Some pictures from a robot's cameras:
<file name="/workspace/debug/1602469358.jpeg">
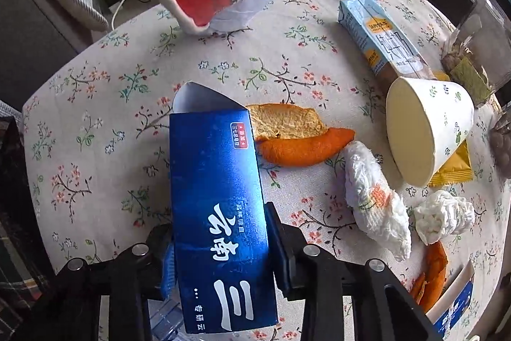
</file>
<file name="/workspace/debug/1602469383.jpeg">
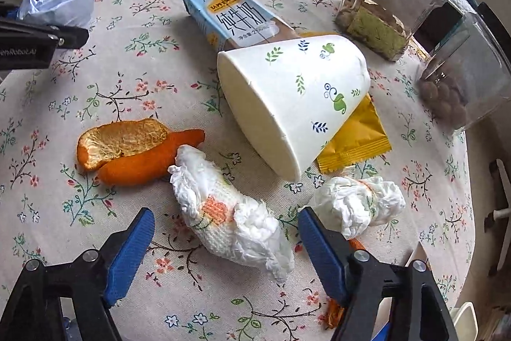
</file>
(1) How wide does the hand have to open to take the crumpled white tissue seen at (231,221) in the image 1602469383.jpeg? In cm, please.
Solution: 3.5
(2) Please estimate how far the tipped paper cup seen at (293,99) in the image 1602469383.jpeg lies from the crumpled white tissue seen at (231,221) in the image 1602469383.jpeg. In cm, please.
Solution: 6.7
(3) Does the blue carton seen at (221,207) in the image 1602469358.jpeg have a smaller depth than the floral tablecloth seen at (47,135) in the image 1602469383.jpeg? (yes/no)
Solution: yes
